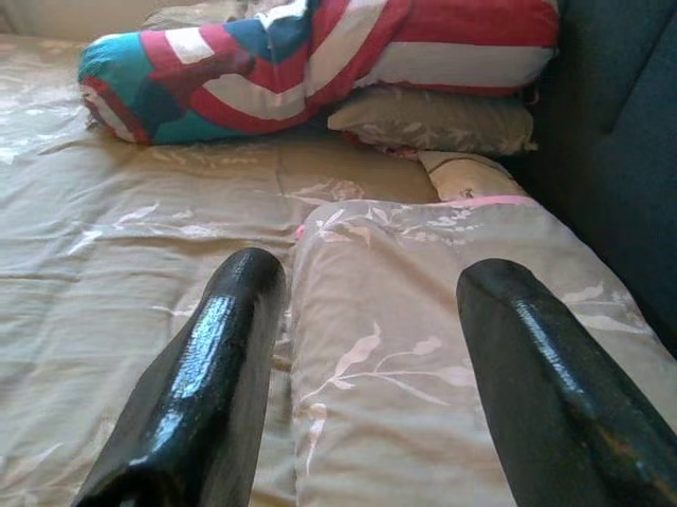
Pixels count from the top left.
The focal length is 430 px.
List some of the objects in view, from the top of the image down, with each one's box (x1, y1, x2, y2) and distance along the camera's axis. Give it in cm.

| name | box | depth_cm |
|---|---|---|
| beige floral pillow | [328, 86, 534, 156] | 81.5 |
| beige cushion | [290, 198, 677, 507] | 35.1 |

